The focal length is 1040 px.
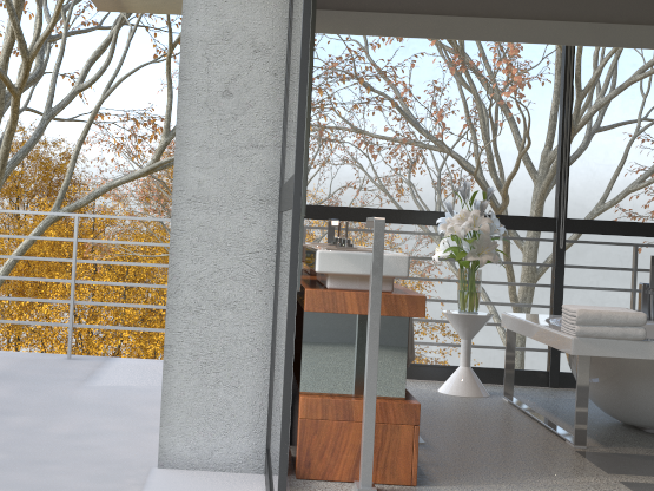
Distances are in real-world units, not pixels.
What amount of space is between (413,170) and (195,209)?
69.6 feet

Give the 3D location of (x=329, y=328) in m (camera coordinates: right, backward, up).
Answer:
(0.01, -4.00, -0.31)

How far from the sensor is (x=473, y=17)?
22.2ft

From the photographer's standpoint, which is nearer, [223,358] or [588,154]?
[223,358]

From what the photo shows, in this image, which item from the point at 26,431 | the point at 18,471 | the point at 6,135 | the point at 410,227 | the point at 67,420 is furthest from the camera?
the point at 6,135

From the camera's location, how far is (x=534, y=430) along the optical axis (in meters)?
5.33

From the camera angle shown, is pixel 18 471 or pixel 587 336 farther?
pixel 587 336

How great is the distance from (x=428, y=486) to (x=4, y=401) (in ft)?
7.31

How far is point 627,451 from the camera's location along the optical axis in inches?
195

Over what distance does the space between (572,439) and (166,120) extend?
13375 millimetres

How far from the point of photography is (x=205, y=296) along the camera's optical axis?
3944mm

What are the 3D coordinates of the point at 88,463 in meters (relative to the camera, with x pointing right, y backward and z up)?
(-0.90, -3.93, -0.83)

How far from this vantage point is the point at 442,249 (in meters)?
6.36

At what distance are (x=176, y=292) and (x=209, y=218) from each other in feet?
1.00

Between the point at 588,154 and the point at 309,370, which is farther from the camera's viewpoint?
the point at 588,154

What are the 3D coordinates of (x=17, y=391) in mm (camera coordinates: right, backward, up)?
(-1619, -5365, -764)

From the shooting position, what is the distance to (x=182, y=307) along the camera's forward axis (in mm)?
3935

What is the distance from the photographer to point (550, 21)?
6795 millimetres

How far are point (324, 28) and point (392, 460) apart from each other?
3501mm

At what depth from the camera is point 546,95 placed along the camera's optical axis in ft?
28.1

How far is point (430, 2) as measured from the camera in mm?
6749

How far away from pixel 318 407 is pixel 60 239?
10.8ft

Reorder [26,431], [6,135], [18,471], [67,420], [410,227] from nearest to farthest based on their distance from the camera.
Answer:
[18,471]
[26,431]
[67,420]
[410,227]
[6,135]
